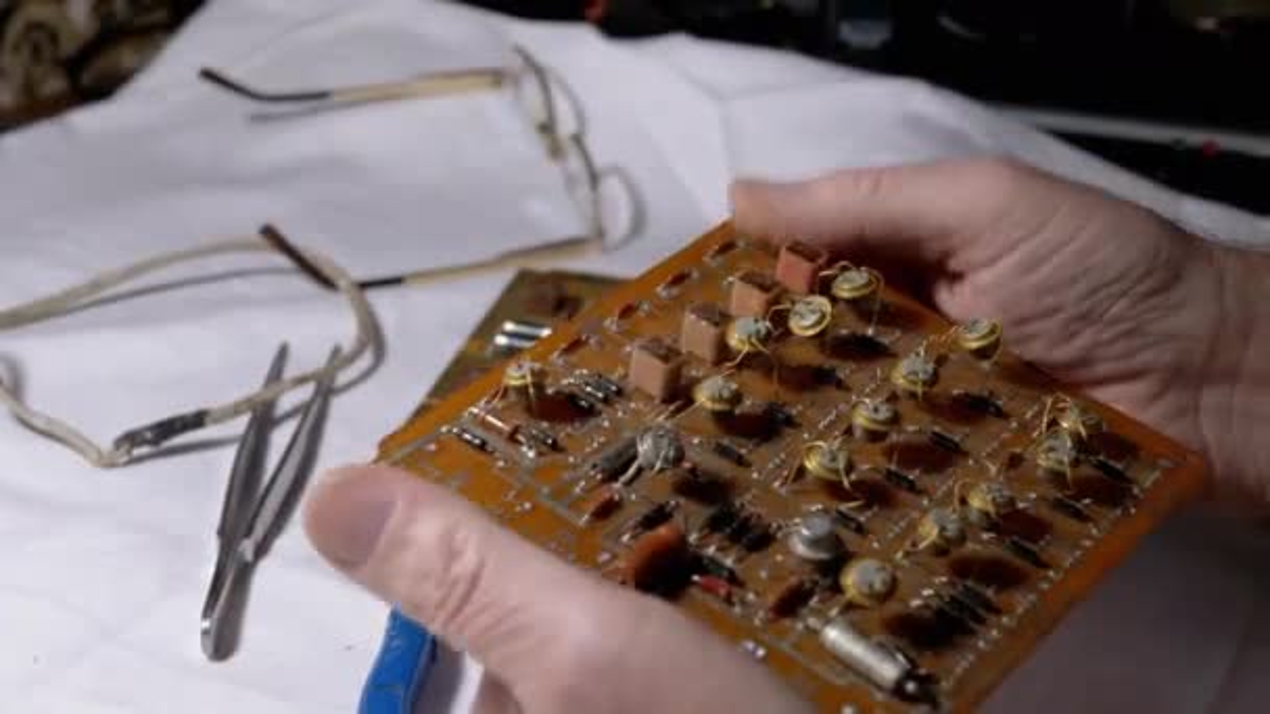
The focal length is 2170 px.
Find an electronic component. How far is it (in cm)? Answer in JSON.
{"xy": [874, 660], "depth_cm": 46.3}
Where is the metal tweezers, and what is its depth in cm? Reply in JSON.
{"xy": [255, 506], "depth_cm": 57.9}
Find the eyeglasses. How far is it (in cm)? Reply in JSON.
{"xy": [546, 120], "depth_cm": 73.3}
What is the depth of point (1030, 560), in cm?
49.0
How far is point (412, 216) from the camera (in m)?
0.694
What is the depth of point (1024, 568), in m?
0.488
